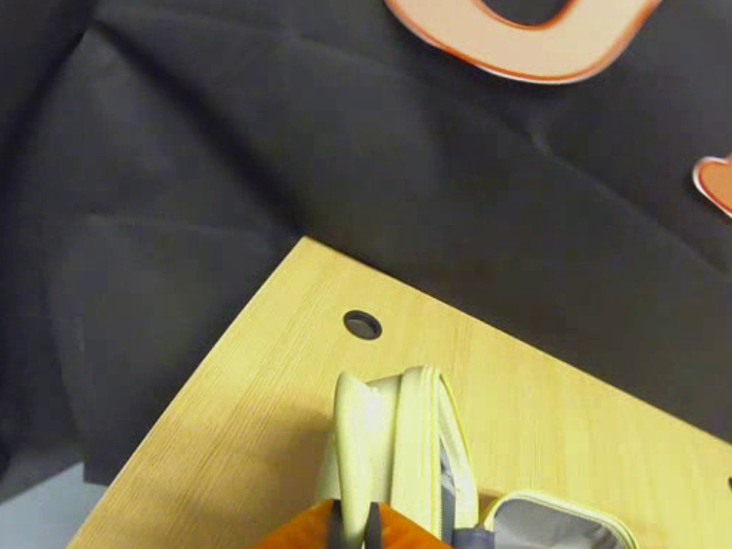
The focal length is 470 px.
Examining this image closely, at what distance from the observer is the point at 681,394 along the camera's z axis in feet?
2.207

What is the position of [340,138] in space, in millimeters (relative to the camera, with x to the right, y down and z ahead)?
(-34, -208, 591)

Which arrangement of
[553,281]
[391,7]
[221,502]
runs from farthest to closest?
[553,281] > [391,7] > [221,502]

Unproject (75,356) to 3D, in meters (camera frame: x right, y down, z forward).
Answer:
(-0.593, 0.175, 0.785)

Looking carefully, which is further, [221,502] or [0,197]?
[0,197]

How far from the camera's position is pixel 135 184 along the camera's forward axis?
2.155 ft

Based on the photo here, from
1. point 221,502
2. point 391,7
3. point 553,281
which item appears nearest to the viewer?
point 221,502

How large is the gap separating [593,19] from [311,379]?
58.2 centimetres

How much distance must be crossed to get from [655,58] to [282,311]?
0.594 metres

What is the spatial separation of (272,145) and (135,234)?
0.970 feet

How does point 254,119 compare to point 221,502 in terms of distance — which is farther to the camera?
point 254,119

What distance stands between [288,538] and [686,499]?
0.924 m

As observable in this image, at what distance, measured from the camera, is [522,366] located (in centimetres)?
72.7

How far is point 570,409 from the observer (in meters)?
0.713

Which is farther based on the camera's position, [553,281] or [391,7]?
[553,281]

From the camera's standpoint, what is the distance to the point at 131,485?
315mm

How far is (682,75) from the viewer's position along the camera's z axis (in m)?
0.398

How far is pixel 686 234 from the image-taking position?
0.507 m

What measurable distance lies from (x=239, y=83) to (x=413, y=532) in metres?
0.625

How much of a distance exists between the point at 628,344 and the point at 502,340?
0.709 feet

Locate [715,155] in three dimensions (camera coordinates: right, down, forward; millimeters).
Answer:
(434, -182, 433)

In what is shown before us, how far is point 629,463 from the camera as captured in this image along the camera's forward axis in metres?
0.662

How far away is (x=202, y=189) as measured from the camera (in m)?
0.681
